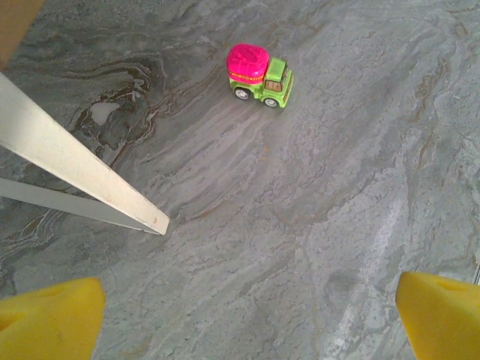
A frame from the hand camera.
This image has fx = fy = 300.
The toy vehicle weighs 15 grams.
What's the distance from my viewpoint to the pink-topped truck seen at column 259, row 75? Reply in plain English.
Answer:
I'd estimate 20.8 centimeters.
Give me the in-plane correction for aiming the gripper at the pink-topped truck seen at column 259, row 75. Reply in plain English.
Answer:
Go 0.8 centimeters to the right and 4.9 centimeters up.
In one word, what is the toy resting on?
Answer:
Floor
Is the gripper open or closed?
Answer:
The gripper is open, with its two fingers wide apart.
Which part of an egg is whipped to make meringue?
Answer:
The egg white
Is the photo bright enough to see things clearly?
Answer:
Yes, the scene is lit well enough to see things clearly.
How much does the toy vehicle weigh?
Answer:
The toy vehicle weighs 15 grams.
